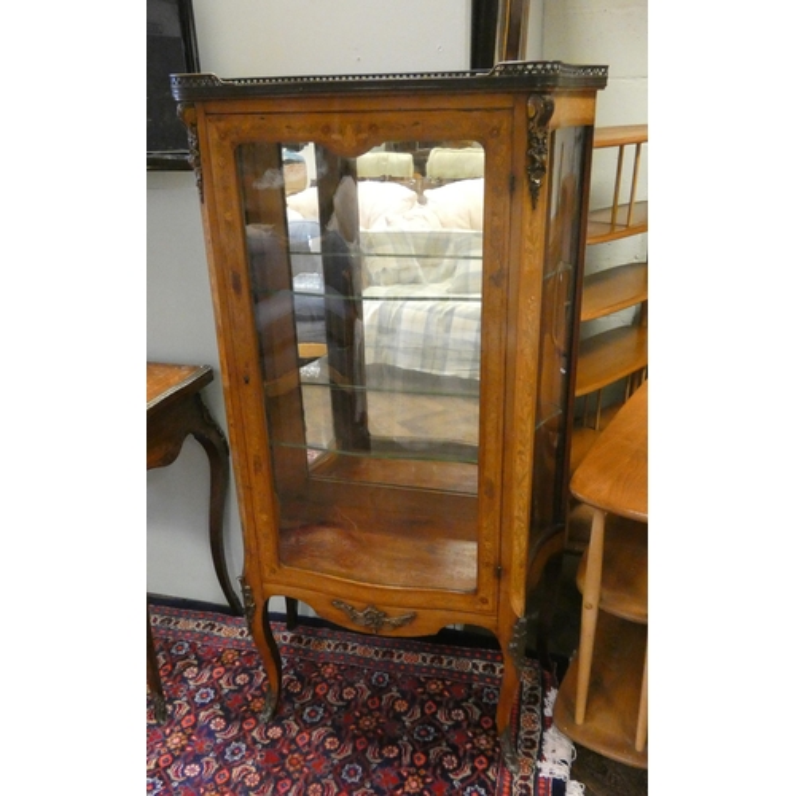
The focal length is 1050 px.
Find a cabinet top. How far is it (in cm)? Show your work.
Pixel: (397, 80)
Opposite edges: (174, 89), (607, 74)
Span in the image = √((607 - 174)² + (89 - 74)²) = 433 px
Physical span ≈ 73.2 cm
Depth = focal length × physical span / span in the image = 1050 × 73.2 / 433 = 177.5 cm
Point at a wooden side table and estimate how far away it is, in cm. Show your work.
Pixel: (613, 596)
Opposite edges: (607, 755), (645, 382)
Span in the image = √((645 - 607)² + (755 - 382)²) = 375 px
Physical span ≈ 75.9 cm
Depth = focal length × physical span / span in the image = 1050 × 75.9 / 375 = 212.5 cm
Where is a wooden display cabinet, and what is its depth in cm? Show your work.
Pixel: (397, 339)
Opposite edges: (392, 77), (511, 764)
Span in the image = √((511 - 392)² + (764 - 77)²) = 697 px
Physical span ≈ 135.1 cm
Depth = focal length × physical span / span in the image = 1050 × 135.1 / 697 = 203.5 cm
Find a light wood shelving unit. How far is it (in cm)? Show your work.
Pixel: (607, 303)
Opposite edges: (578, 551), (632, 124)
Span in the image = √((632 - 578)² + (551 - 124)²) = 430 px
Physical span ≈ 103.8 cm
Depth = focal length × physical span / span in the image = 1050 × 103.8 / 430 = 253.5 cm
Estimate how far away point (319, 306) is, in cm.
210.2
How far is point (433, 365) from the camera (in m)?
2.06
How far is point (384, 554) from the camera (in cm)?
217.6
